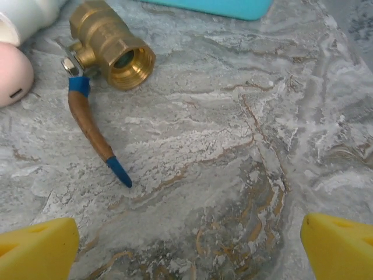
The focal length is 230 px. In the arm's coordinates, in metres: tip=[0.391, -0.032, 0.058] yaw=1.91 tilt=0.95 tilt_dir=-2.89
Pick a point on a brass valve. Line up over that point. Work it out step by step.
Brass valve: pixel (114, 49)
Spot straight below the gripper: (181, 237)
Error right in the image ≈ -0.046 m
Error up in the image ≈ 0.105 m
Image right, in the arm's axes = (cos(yaw), sin(yaw)) = (cos(1.91), sin(1.91)) = (-0.333, 0.943)
Image up, in the arm's axes = (-sin(yaw), cos(yaw)) = (-0.943, -0.333)
Move = error right · image right + error up · image up = -0.046 · (-0.333, 0.943) + 0.105 · (-0.943, -0.333) = (-0.084, -0.078) m
New position = tip + move = (0.391, -0.032) + (-0.084, -0.078) = (0.307, -0.110) m
Length of the move = √((-0.084)² + (-0.078)²) = 0.115 m
Lined up before moving (within 0.02 m)? 0.115 ≥ 0.02, so no
